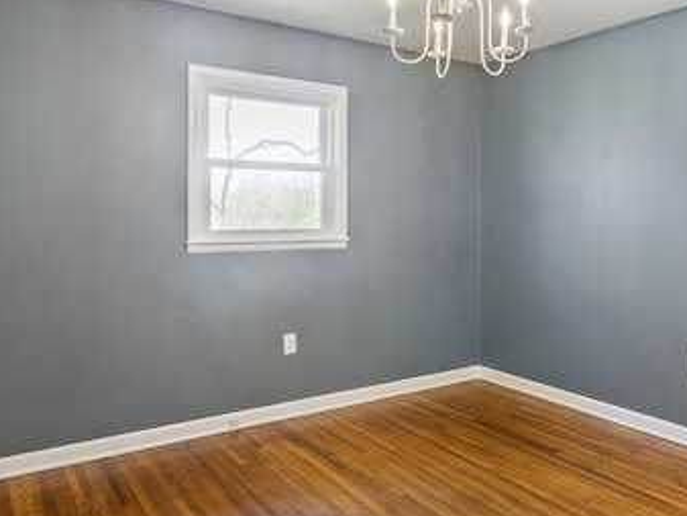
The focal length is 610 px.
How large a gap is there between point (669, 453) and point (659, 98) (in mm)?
1954

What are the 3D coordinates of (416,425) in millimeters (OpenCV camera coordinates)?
(453, 987, 3686)

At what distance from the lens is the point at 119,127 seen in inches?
130

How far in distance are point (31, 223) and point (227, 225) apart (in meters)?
0.98

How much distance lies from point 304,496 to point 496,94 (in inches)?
120

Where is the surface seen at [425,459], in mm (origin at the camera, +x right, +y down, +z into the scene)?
(432, 1026, 3176)

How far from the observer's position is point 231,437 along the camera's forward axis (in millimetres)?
3584

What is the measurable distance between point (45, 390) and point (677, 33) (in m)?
3.79

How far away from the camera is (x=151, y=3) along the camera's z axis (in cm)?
335

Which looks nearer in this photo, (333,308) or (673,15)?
(673,15)

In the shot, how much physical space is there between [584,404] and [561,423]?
11.8 inches

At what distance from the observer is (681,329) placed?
323cm

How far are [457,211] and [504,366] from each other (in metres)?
1.19

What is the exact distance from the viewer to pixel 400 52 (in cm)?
425

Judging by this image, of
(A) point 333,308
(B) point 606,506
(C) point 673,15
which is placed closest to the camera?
(B) point 606,506

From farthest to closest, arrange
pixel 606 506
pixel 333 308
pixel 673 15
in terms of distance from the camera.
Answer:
pixel 333 308 → pixel 673 15 → pixel 606 506

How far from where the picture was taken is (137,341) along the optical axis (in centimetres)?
342

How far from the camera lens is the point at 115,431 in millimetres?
3392

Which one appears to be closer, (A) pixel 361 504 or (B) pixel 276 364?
(A) pixel 361 504

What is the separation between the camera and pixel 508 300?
14.4 feet

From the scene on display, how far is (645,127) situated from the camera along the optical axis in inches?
133

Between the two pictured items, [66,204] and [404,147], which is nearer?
[66,204]

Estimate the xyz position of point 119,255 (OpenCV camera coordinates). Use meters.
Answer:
(-1.14, -0.02, 3.35)
